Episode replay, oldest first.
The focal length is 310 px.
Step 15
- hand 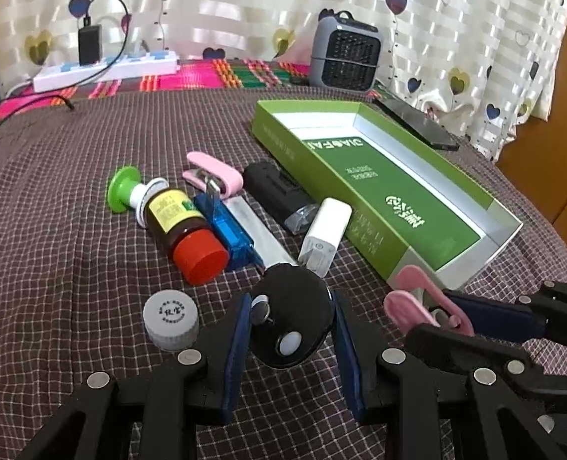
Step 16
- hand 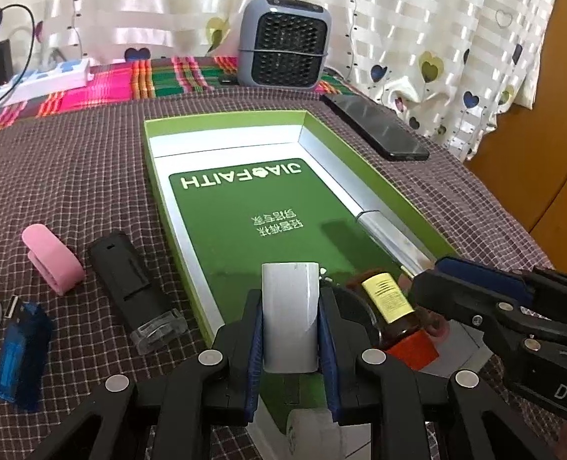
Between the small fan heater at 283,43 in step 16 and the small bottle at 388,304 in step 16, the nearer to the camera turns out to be the small bottle.
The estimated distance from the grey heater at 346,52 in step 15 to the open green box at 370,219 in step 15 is 358 mm.
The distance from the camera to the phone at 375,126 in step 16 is 350 mm.
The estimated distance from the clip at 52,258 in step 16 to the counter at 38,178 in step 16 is 119 mm.
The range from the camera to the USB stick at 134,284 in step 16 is 132 mm.
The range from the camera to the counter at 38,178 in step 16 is 192 mm.
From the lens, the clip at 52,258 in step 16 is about 127 mm away.
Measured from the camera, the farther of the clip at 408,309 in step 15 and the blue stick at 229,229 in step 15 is the blue stick.
